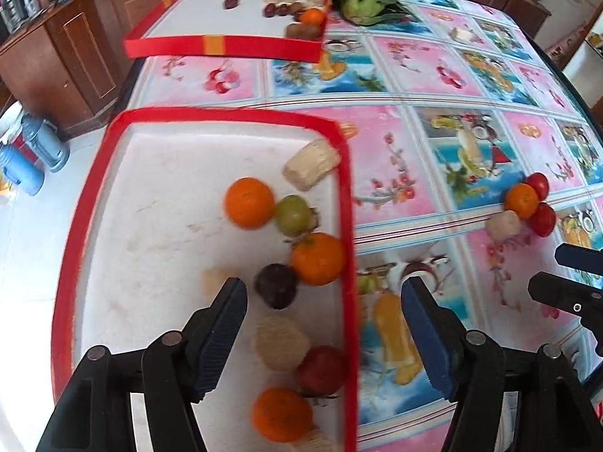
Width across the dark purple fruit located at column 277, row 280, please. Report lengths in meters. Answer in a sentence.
I'd say 0.027 meters.
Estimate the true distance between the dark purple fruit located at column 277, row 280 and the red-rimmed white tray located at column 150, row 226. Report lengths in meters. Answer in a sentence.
They're about 0.110 meters apart.
